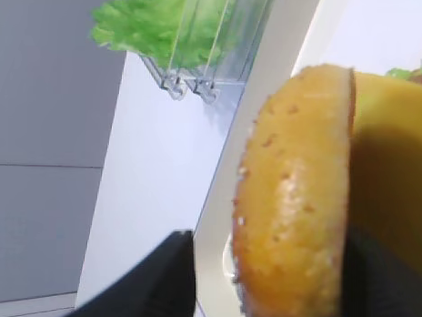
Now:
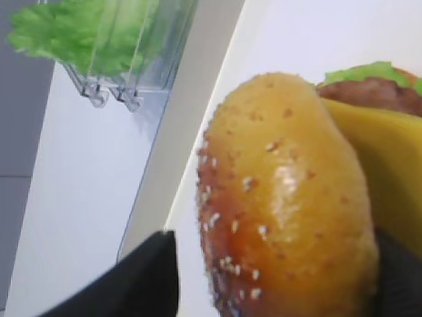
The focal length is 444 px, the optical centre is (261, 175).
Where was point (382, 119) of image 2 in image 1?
out of view
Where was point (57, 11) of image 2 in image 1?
[135, 5]
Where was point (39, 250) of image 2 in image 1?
[111, 238]
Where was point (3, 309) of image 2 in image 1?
[75, 291]
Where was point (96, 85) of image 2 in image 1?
[176, 77]
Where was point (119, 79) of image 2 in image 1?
[196, 72]
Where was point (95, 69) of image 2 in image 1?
[175, 62]
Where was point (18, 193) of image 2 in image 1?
[90, 183]
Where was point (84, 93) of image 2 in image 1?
[162, 85]
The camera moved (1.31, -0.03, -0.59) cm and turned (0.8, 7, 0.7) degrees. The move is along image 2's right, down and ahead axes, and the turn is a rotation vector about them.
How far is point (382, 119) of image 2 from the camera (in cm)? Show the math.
In image 1: out of view, so can't triangulate
Depth by eye ≈ 13.8 cm
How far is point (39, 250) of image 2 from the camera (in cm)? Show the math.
In image 1: (111, 238)
Lens distortion: small
Without the rotation = (111, 238) rotated by (-0.8, -7, -0.7) degrees = (48, 250)
Shift in x = 48 − 39 = 9 px, too small to triangulate
Depth by eye ≈ 57.0 cm
